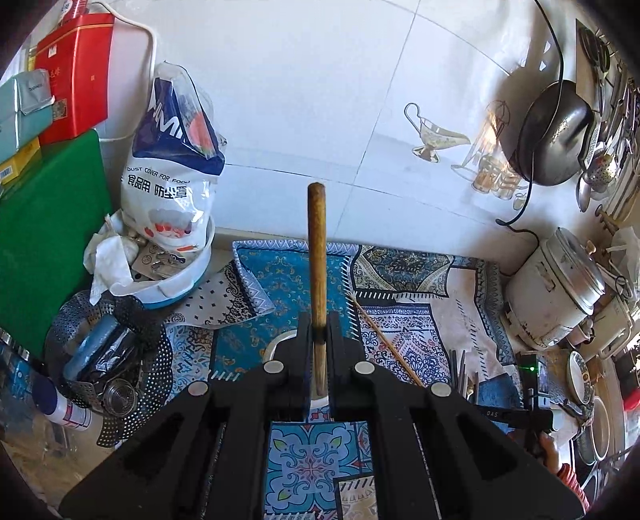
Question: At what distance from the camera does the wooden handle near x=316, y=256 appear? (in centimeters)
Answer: Roughly 9.4 centimeters.

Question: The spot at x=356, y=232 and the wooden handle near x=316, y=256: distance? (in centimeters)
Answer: Roughly 36.6 centimeters.

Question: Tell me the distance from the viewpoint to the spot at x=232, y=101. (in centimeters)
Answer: Roughly 26.7 centimeters.

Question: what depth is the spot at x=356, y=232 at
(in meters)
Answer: Roughly 0.450 meters.

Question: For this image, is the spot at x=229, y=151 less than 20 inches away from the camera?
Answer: Yes.

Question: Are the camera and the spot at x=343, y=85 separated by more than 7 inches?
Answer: Yes.

